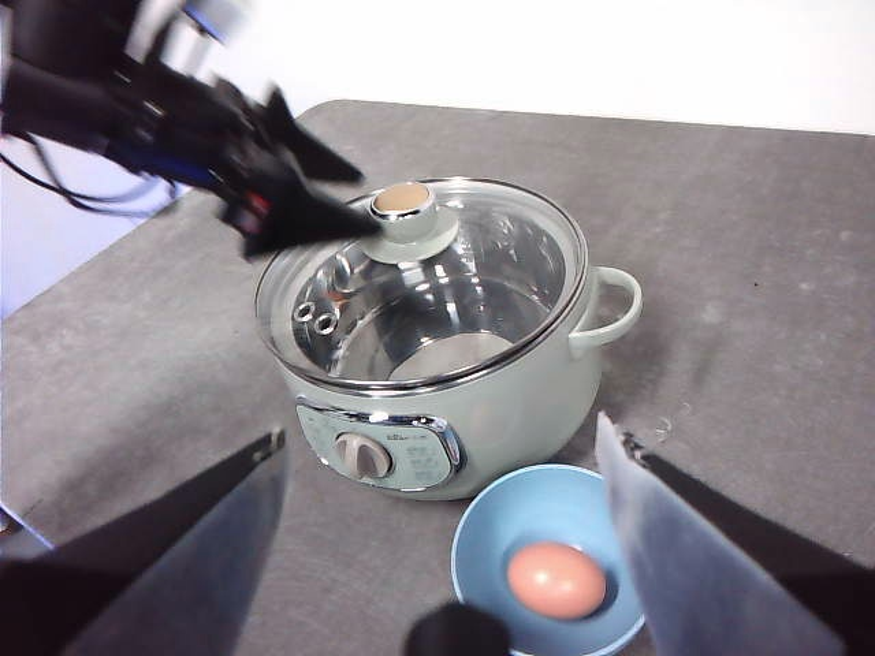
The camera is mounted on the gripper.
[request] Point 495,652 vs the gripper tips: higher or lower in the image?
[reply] Lower
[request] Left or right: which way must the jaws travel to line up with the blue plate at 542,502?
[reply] right
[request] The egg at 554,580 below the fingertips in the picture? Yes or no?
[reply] Yes
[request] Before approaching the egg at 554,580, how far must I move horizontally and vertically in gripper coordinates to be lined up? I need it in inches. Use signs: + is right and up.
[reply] [+2.5, -7.7]
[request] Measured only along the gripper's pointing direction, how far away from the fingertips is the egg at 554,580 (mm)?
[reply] 168
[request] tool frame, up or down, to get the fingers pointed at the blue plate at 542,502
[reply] down
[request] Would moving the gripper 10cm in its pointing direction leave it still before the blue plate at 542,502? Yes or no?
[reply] Yes
